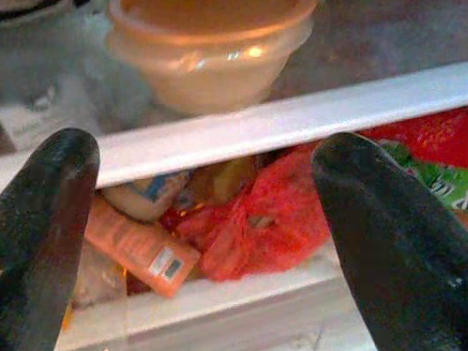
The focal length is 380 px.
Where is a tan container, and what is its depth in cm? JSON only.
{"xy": [210, 36], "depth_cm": 21.6}
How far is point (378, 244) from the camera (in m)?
0.07
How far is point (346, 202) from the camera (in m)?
0.09
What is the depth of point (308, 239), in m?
0.35
